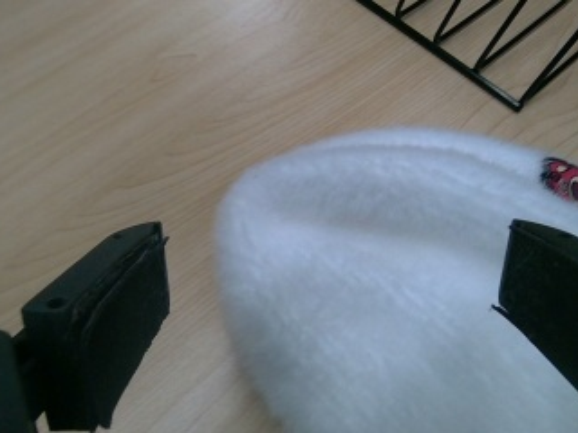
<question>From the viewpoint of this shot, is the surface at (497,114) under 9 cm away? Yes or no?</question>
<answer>no</answer>
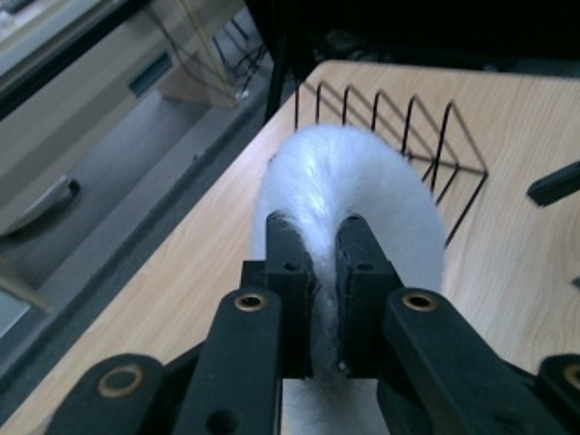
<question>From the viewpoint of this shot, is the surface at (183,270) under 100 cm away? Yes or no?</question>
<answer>yes</answer>
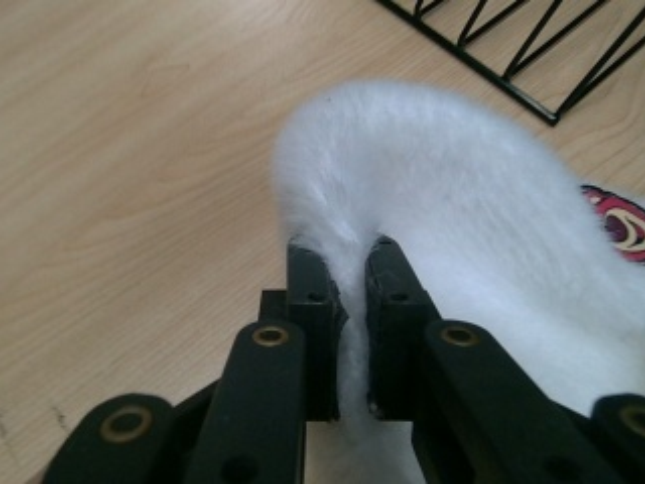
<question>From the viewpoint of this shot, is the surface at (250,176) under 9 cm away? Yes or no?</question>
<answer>no</answer>
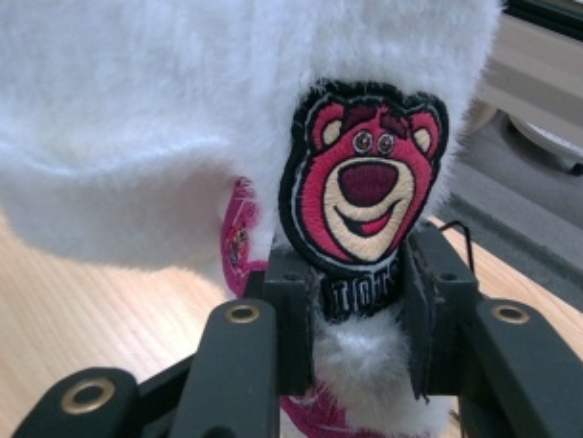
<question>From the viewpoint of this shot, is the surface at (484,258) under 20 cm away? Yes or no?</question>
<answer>no</answer>
